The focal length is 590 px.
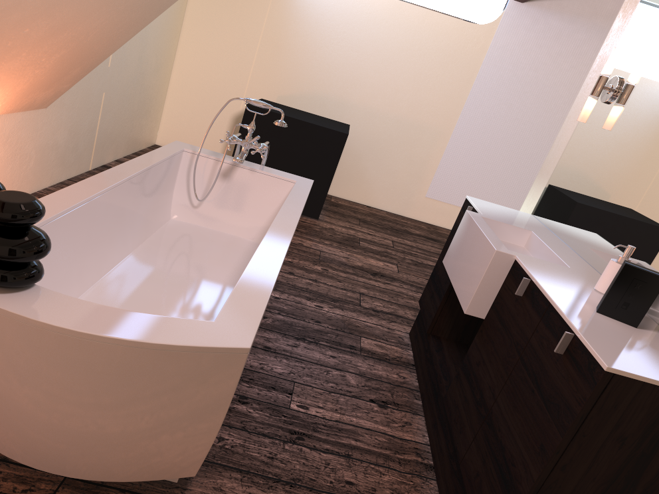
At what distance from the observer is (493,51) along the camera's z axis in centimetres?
568

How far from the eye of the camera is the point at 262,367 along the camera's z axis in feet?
8.46

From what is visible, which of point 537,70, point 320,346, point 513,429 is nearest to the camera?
point 513,429

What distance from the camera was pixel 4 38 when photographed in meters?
2.33

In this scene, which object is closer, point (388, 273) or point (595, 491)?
point (595, 491)

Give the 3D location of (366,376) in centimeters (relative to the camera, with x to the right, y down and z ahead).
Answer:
(17, 62, 277)

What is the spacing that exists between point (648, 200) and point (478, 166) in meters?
4.01

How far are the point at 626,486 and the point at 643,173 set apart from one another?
120 centimetres

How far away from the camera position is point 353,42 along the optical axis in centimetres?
572

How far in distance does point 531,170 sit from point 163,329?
536cm

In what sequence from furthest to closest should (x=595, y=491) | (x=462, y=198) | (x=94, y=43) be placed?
(x=462, y=198), (x=94, y=43), (x=595, y=491)

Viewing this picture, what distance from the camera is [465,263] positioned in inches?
94.8

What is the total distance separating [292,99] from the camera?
5901 mm

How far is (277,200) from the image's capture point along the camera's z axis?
3.20 meters

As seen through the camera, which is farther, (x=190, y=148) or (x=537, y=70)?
(x=537, y=70)

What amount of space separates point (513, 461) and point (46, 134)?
337cm

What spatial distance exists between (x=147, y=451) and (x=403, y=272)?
3.09 meters

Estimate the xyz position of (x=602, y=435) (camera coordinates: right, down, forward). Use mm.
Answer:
(658, 454, 1403)

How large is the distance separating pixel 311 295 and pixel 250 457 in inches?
60.9

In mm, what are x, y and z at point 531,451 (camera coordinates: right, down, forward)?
(533, 540, 1540)

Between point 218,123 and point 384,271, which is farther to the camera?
point 218,123

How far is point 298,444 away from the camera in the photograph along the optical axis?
2159mm

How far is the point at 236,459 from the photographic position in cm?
199
